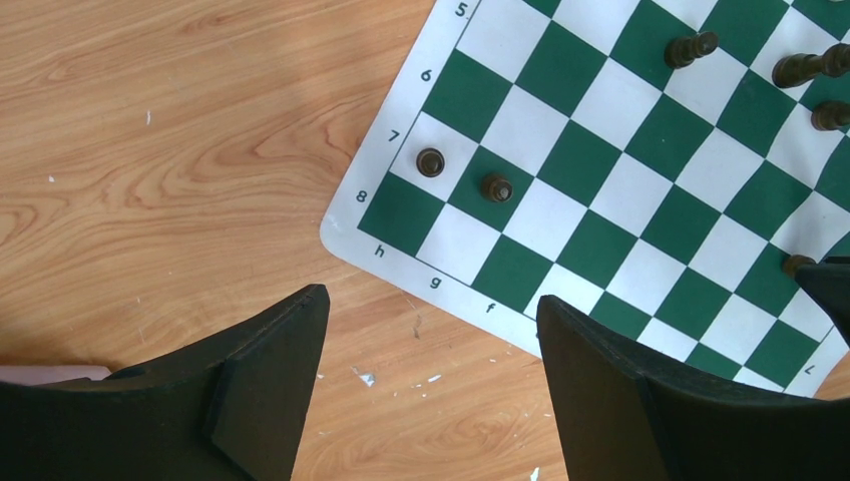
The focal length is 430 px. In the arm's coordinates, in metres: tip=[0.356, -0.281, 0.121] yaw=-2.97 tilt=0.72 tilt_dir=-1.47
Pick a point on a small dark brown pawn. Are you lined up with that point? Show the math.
Small dark brown pawn: pixel (686, 49)
Spot straight below the gripper: (422, 248)
Gap right in the picture ~ 0.136 m
Gap up in the picture ~ 0.109 m
Picture right, in the arm's axes = (cos(yaw), sin(yaw)) = (cos(-2.97), sin(-2.97)) = (-0.985, -0.171)
Picture up, in the arm's axes = (-sin(yaw), cos(yaw)) = (0.171, -0.985)
Move = gap right * picture right + gap up * picture up = 0.136 * (-0.985, -0.171) + 0.109 * (0.171, -0.985) = (-0.115, -0.131) m
Goal = tip + move = (0.356, -0.281) + (-0.115, -0.131) = (0.241, -0.412) m
Distance to move = sqrt((-0.115)**2 + (-0.131)**2) = 0.174 m
Lined up (within 0.02 m)? 0.174 >= 0.02, so no
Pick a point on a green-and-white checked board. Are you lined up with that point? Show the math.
Green-and-white checked board: pixel (677, 174)
Spot straight below the gripper: (422, 248)
Gap right in the picture ~ 0.149 m
Gap up in the picture ~ 0.045 m
Picture right, in the arm's axes = (cos(yaw), sin(yaw)) = (cos(-2.97), sin(-2.97)) = (-0.985, -0.171)
Picture up, in the arm's axes = (-sin(yaw), cos(yaw)) = (0.171, -0.985)
Move = gap right * picture right + gap up * picture up = 0.149 * (-0.985, -0.171) + 0.045 * (0.171, -0.985) = (-0.139, -0.070) m
Goal = tip + move = (0.356, -0.281) + (-0.139, -0.070) = (0.217, -0.351) m
Distance to move = sqrt((-0.139)**2 + (-0.070)**2) = 0.156 m
Lined up (within 0.02 m)? 0.156 >= 0.02, so no
